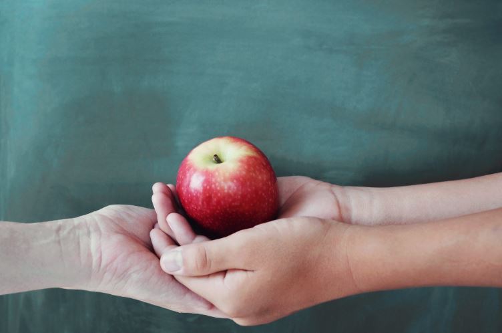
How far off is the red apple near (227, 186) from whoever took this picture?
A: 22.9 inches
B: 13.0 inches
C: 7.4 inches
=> A: 22.9 inches
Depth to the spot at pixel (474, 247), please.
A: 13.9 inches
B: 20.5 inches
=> B: 20.5 inches
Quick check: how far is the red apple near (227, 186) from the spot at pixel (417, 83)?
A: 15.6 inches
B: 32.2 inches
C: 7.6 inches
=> C: 7.6 inches
